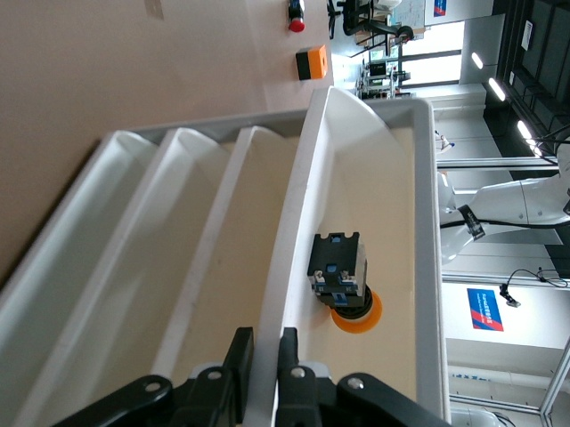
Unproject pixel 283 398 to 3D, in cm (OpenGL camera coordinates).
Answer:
(-0.1, -5.3, -10.0)

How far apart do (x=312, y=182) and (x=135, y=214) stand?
0.436ft

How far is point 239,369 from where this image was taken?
0.412 ft

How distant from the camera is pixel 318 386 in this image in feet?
0.390

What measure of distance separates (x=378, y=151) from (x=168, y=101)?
27.2 centimetres

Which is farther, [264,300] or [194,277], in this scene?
[194,277]

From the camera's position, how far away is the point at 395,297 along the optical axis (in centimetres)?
24.3

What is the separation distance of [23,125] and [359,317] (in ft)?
0.915

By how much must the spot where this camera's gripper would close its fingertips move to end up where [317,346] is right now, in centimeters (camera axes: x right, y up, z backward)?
(2.8, -1.6, -4.4)

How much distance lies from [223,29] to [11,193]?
409 millimetres

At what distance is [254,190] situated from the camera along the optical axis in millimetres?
265

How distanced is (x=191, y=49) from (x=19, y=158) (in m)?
0.279

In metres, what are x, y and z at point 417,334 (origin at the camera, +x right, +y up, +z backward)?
(0.059, -0.053, -0.156)

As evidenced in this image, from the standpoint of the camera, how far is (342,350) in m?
0.228

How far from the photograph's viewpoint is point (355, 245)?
20.3 cm

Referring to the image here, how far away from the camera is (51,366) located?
19.5cm

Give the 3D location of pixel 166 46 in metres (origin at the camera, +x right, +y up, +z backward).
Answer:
(-0.144, 0.202, -0.405)

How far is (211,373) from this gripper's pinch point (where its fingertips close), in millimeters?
49

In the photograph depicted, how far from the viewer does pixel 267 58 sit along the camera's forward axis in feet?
2.310

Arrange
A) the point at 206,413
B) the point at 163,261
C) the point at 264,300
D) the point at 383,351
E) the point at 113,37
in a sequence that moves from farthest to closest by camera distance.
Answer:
the point at 113,37
the point at 163,261
the point at 383,351
the point at 264,300
the point at 206,413

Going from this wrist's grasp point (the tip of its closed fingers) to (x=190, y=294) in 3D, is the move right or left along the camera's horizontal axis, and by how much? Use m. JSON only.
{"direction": "left", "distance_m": 0.048}

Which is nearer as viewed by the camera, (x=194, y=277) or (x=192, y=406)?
(x=192, y=406)

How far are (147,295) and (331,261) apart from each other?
0.478 ft

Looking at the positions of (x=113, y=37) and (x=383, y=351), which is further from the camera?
(x=113, y=37)

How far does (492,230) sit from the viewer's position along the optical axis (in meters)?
0.741

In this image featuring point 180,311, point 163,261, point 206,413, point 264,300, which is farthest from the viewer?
point 163,261

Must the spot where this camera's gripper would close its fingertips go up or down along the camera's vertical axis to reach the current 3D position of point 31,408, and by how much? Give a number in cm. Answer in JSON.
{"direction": "down", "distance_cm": 4.1}
